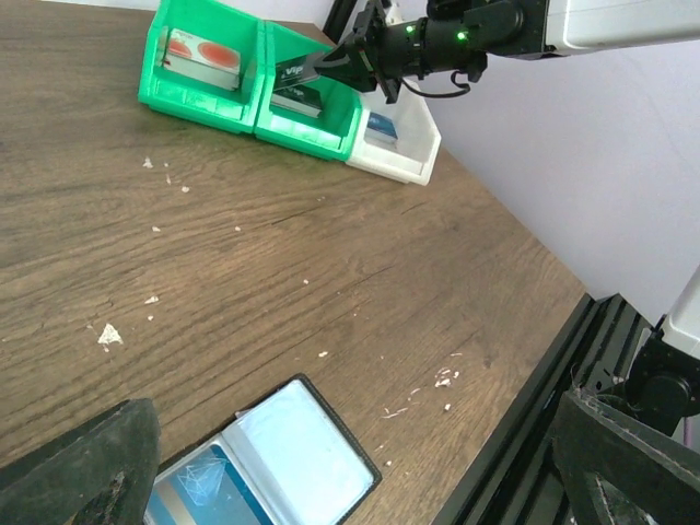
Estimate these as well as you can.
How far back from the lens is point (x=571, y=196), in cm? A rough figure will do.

About 69 centimeters from the camera.

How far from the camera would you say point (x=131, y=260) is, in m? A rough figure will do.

It's roughly 0.35 meters from the lens.

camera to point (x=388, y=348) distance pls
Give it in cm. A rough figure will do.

Somewhere near 42 centimeters.

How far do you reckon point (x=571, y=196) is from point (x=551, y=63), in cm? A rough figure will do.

Estimated: 21 centimeters.

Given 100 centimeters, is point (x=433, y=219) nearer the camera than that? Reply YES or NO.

YES

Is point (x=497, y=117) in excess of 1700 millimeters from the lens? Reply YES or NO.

NO

